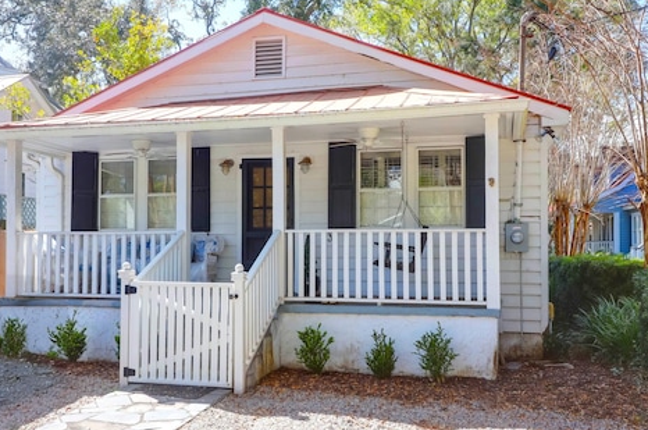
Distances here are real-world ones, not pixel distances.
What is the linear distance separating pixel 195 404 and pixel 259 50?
5.84 m

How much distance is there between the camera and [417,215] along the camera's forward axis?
9114 mm

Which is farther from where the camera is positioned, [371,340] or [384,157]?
[384,157]

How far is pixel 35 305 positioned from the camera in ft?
26.9

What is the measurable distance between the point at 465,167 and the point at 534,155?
896 millimetres

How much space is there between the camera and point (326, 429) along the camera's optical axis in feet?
17.4

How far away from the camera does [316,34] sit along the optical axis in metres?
9.54

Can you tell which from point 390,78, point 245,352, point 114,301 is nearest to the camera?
point 245,352

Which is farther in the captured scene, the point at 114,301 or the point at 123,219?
the point at 123,219

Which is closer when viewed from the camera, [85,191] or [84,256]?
[84,256]

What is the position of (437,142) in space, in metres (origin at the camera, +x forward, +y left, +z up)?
(9.09, -1.54, 0.98)

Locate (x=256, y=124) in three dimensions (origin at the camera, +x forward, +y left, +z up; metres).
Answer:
(7.60, 0.79, 1.05)

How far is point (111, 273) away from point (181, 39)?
61.7 feet

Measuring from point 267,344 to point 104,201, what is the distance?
439cm

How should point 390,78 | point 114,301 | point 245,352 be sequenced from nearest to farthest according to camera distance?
point 245,352 → point 114,301 → point 390,78

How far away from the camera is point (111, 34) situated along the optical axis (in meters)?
15.3

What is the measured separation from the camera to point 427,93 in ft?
26.7

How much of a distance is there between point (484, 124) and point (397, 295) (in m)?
2.31

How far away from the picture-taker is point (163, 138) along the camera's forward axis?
8869 mm

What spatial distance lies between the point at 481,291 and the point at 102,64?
13.1 m

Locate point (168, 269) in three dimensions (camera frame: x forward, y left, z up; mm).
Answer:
(7687, 1855, -648)

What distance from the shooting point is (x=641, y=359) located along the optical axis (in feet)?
25.4

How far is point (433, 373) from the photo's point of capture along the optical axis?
7022 millimetres
